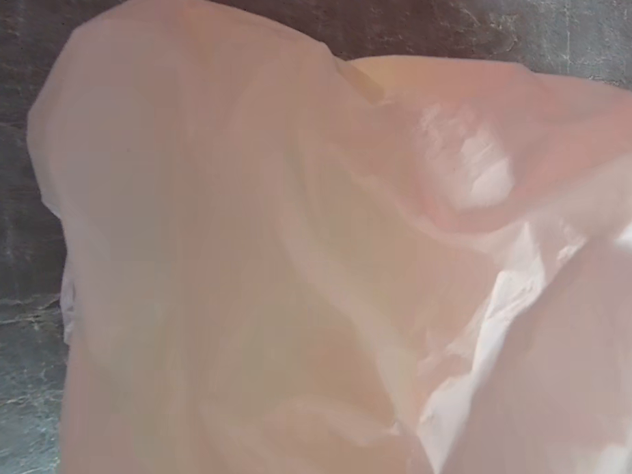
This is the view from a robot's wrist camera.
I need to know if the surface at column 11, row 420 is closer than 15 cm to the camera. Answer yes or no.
no

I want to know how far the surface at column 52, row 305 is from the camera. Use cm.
Its depth is about 22.1 cm.

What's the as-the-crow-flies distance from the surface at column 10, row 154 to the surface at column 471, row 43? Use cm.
About 25.9 cm, straight-line.

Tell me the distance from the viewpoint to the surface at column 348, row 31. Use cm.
27.6 cm.

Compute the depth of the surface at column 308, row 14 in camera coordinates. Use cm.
Depth: 26.9 cm.

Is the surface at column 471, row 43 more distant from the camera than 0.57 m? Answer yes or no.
no

